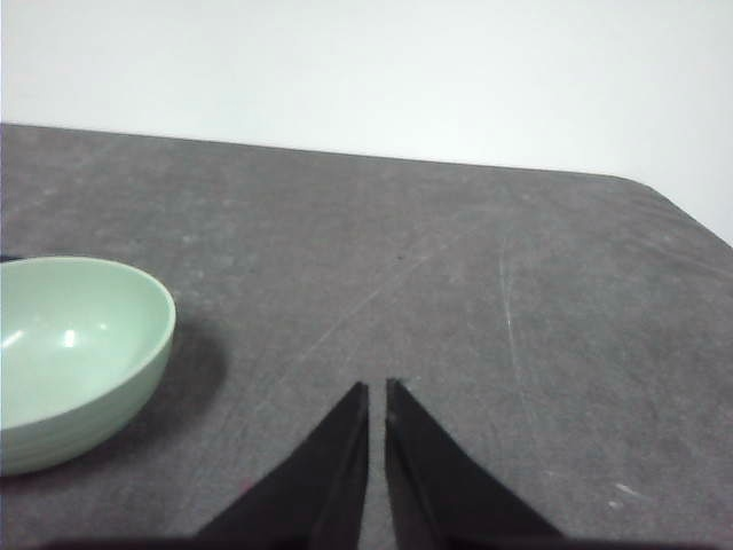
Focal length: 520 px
Query: Can you tell how far the green bowl at (x=70, y=355) is from the camera?
Result: about 31.7cm
Query: Can you tell how far pixel (x=37, y=166) is from the camera?
Result: about 56.2cm
Query: Can you tell how far pixel (x=140, y=304) is from the camera?
Result: about 30.4cm
Query: Can you tell how far pixel (x=499, y=332) is from the camera?
Result: about 38.6cm
Query: Can you tell how far pixel (x=620, y=455) is from the camera?
Result: about 29.4cm
Query: Can you tell how far pixel (x=409, y=78) is from the camera?
Result: about 66.9cm
Query: Estimate depth: pixel (x=507, y=480).
Result: about 27.1cm
Query: From this vantage point, how far off is pixel (x=525, y=513)?
Result: about 7.2cm
